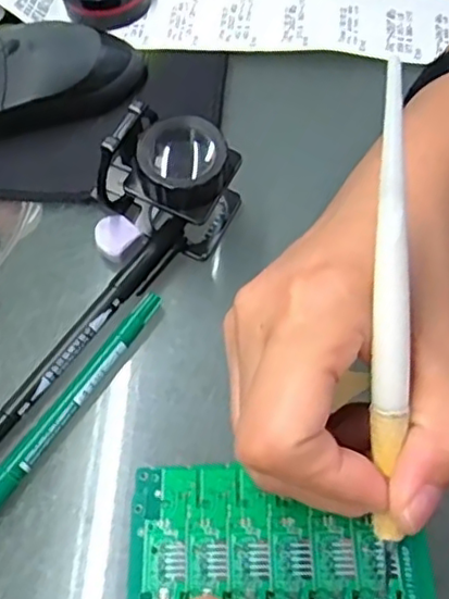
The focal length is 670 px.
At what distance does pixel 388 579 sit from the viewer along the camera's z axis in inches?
8.18

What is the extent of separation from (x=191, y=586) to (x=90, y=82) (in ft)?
0.81

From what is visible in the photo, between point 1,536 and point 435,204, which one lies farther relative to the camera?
point 1,536

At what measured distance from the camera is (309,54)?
37.1 cm

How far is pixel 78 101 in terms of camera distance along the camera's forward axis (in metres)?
0.34

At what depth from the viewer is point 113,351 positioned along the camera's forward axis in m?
0.28

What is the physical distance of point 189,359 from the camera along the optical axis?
293 mm

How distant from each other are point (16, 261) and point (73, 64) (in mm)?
107

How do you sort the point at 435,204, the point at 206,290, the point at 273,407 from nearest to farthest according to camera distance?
the point at 273,407 < the point at 435,204 < the point at 206,290

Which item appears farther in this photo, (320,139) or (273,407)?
(320,139)

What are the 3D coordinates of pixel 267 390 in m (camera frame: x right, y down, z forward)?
(0.011, 0.024, 0.178)

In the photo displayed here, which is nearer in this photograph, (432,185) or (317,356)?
(317,356)

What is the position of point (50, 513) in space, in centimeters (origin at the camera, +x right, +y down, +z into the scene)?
(-6.7, 8.2, 26.1)

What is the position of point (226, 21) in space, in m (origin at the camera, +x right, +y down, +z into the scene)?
(0.001, -0.163, 0.388)

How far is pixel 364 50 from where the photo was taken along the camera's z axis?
37.2 centimetres

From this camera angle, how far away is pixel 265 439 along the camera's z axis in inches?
6.82

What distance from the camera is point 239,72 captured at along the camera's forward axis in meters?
0.37

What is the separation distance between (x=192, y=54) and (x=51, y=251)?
0.14 metres

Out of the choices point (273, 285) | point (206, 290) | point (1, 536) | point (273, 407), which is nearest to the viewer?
point (273, 407)

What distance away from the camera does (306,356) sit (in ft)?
0.58

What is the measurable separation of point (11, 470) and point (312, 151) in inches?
8.31

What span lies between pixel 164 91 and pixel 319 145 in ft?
0.30

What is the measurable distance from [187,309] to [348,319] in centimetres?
13.4
